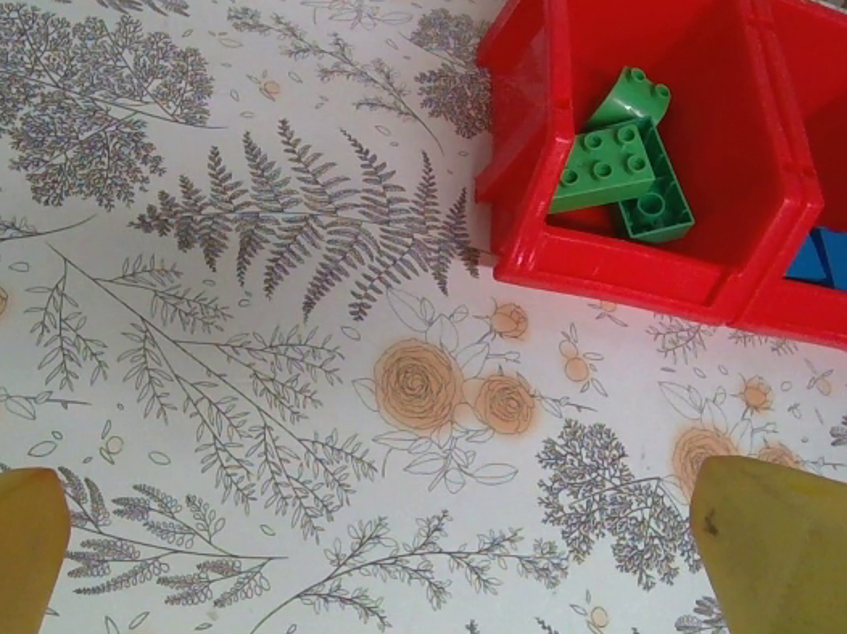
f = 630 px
closest to fingertips? the green brick located at (659, 216) / the bright red three-part plastic tray located at (767, 69)
green brick

How far would my fingertips travel in a straight line to get to the green lego located at (606, 171)? (Unit: millimeters) Just the number.
248

